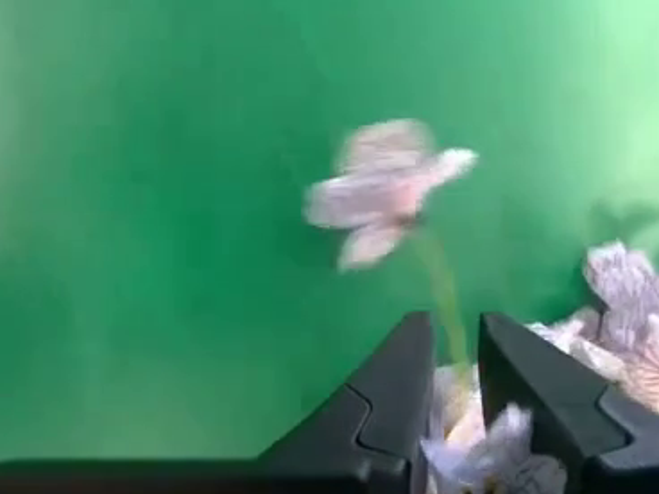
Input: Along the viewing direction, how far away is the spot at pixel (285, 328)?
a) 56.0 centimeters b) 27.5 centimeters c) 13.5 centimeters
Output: c) 13.5 centimeters
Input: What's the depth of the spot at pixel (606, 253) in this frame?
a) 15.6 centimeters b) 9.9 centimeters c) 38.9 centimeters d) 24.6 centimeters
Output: a) 15.6 centimeters
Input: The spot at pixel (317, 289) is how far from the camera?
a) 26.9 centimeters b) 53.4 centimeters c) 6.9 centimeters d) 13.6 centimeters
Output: d) 13.6 centimeters
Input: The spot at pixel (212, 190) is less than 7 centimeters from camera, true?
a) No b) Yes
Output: a) No
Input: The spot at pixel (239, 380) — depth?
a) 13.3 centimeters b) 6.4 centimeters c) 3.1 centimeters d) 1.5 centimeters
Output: a) 13.3 centimeters
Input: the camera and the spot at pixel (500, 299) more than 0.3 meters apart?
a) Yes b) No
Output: b) No
